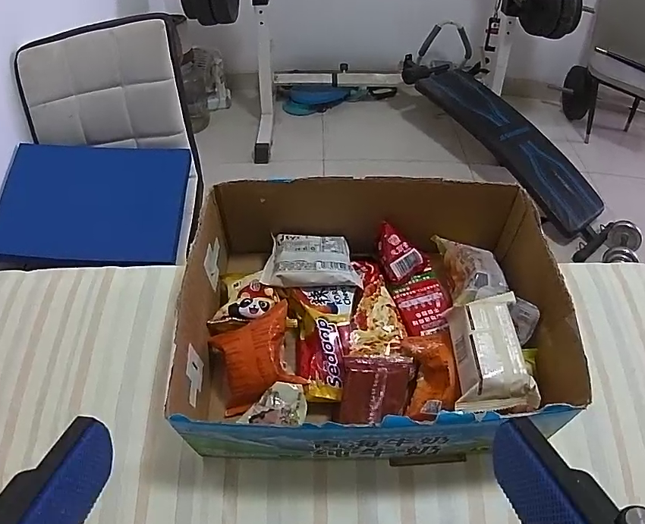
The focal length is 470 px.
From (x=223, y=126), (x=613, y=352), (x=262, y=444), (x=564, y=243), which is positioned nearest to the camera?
(x=262, y=444)

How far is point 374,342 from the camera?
1.424ft

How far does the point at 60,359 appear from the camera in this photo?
0.463m

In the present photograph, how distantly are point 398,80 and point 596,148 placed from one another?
987mm

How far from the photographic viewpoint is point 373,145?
194.2 cm

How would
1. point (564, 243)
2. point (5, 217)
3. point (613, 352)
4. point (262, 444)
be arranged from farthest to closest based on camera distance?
1. point (564, 243)
2. point (5, 217)
3. point (613, 352)
4. point (262, 444)

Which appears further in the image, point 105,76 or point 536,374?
point 105,76

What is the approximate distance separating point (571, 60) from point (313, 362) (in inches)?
86.91

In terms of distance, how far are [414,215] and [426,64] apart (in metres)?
1.845

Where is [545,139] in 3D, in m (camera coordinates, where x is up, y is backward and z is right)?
(0.475, -1.617, 0.863)

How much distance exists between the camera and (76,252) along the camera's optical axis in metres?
0.854

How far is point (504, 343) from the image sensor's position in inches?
14.57

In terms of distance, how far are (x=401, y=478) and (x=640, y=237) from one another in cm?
144.1

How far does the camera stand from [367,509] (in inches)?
14.46

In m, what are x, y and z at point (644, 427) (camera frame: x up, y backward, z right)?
(-0.188, -0.431, 0.384)

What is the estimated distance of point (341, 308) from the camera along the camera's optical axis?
45.1cm

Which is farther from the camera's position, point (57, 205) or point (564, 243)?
point (564, 243)

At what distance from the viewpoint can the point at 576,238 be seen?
4.941 ft

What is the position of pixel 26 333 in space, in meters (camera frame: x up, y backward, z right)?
(-0.084, -0.482, -0.358)

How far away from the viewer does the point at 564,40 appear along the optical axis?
183.1 cm

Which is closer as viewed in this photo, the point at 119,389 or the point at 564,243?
the point at 119,389

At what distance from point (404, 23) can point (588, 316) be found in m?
1.808

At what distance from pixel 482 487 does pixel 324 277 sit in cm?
25.5
